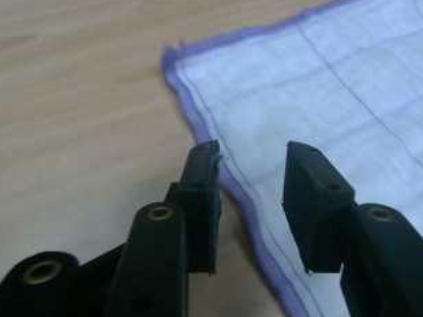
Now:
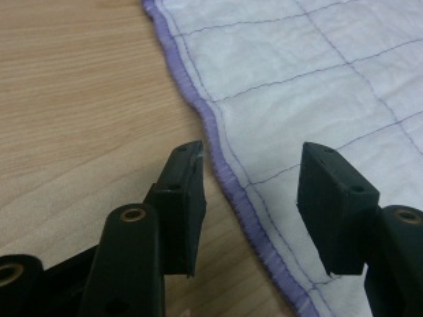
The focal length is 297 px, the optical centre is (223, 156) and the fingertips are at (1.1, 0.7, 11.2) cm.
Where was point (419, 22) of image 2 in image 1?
out of view
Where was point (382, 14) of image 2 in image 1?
[406, 57]
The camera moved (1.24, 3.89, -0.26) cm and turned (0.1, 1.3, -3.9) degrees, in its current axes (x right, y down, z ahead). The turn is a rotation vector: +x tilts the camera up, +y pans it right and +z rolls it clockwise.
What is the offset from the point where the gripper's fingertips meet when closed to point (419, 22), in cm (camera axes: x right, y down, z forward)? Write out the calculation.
In image 1: out of view, so can't triangulate
Estimated depth ≈ 19.8 cm
Right of the camera ≈ 13.2 cm
Down from the camera ≈ -9.1 cm
From the fingertips = (right, down, depth) − fingertips = (13.2, -9.1, 19.8) − (1.1, 0.7, 11.2) = (12.1, -9.8, 8.6) cm
Between the fingers? no
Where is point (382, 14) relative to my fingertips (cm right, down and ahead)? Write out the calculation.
In image 1: (406, 57)
Lens distortion: small
Corrected for the turn = (406, 57) rotated by (-0.1, -1.3, 3.9) degrees = (403, 71)
Shift in y = 71 − 14 = 57 px
Pixels from centre = 71 − 156 = -85 px
Depth = (focal length × move down − pixels from centre × move ahead) / shift = (297 × 3.89 − (-85) × (-0.26)) / 57 = (1155.33 − 22.1) / 57 = 1133.23 / 57 = 19.9 cm
Right of the camera ≈ 10.8 cm
Down from the camera ≈ -9.7 cm
From the fingertips = (right, down, depth) − fingertips = (10.8, -9.7, 19.9) − (1.1, 0.7, 11.2) = (9.7, -10.4, 8.7) cm
Between the fingers? no
